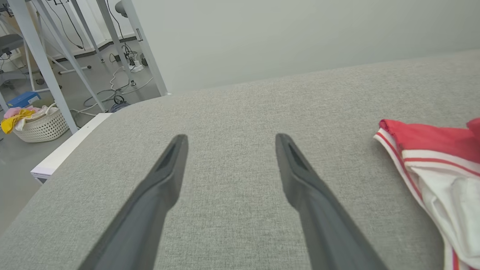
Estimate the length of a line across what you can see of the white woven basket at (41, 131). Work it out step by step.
True span ≈ 12.5 cm
Opposite edges: (36, 119), (45, 140)
Span in the image = √((45 − 36)² + (140 − 119)²) = 23 px
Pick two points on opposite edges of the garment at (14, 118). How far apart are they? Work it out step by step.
True span ≈ 16.7 cm
Opposite edges: (2, 129), (27, 109)
Span in the image = √((27 − 2)² + (129 − 109)²) = 32 px
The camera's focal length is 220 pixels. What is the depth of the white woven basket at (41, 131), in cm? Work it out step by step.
Distance = focal length × true span / span in the image = 220 × 12.5 / 23 = 119.6 cm
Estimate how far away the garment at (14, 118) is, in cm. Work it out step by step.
Distance = focal length × true span / span in the image = 220 × 16.7 / 32 = 114.8 cm
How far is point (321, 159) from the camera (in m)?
0.224
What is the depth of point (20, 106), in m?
1.292
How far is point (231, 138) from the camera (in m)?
0.283
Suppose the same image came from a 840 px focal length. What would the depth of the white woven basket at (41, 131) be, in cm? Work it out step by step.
Distance = focal length × true span / span in the image = 840 × 12.5 / 23 = 456.5 cm
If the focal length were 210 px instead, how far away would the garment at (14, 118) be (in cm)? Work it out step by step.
Distance = focal length × true span / span in the image = 210 × 16.7 / 32 = 109.6 cm
